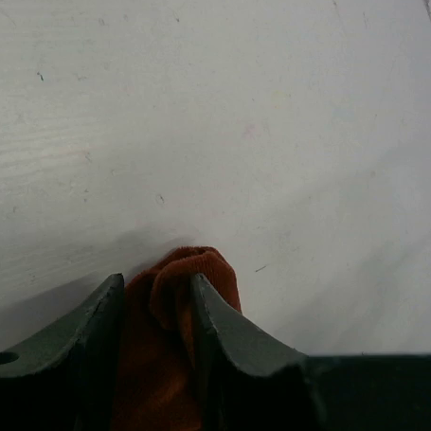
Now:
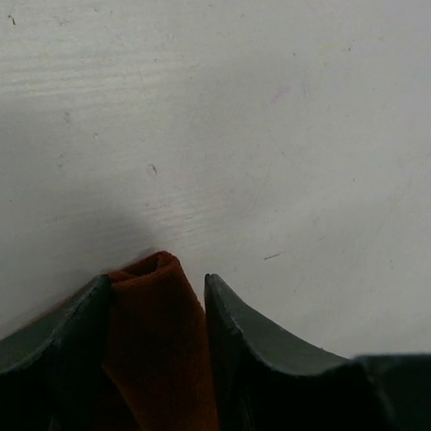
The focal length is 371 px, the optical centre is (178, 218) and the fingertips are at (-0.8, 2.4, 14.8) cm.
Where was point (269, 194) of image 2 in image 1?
[251, 214]
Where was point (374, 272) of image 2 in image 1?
[338, 275]
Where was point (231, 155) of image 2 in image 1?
[218, 183]
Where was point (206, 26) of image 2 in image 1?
[189, 80]
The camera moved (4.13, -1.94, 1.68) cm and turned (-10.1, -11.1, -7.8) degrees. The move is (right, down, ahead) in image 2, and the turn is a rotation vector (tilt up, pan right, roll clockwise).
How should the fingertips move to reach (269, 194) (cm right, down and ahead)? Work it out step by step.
In image 1: (251, 214)
Lens distortion: small
Corrected for the turn = (251, 214) rotated by (10.1, 11.1, 7.8) degrees = (336, 162)
Shift in x = 336 - 269 = 67 px
Pixels from centre = 336 - 178 = 158 px
Depth = (focal length * move right - pixels from centre * move ahead) / shift = (371 * 4.13 - 158 * 1.68) / 67 = (1532.23 - 265.44) / 67 = 1266.79 / 67 = 18.9 cm
Right of the camera = (x - centre x) * depth / focal length = (269 - 178) * 18.9 / 371 = 4.6 cm
Down from the camera = (y - centre y) * depth / focal length = (194 - 218) * 18.9 / 371 = -1.2 cm
Offset = (right, down, depth) - fingertips = (4.6, -1.2, 18.9) - (-0.8, 2.4, 14.8) = (5.4, -3.6, 4.1) cm
If I closed now, would that point be between the fingertips? no
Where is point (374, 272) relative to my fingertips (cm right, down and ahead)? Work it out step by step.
In image 1: (338, 275)
Lens distortion: small
Corrected for the turn = (338, 275) rotated by (10.1, 11.1, 7.8) degrees = (422, 240)
Shift in x = 422 - 374 = 48 px
Pixels from centre = 422 - 178 = 244 px
Depth = (focal length * move right - pixels from centre * move ahead) / shift = (371 * 4.13 - 244 * 1.68) / 48 = (1532.23 - 409.92) / 48 = 1122.31 / 48 = 23.4 cm
Right of the camera ~ 12.6 cm
Down from the camera ~ 3.4 cm
Offset = (right, down, depth) - fingertips = (12.6, 3.4, 23.4) - (-0.8, 2.4, 14.8) = (13.4, 1.0, 8.6) cm
If I closed now, would that point be between the fingertips? no
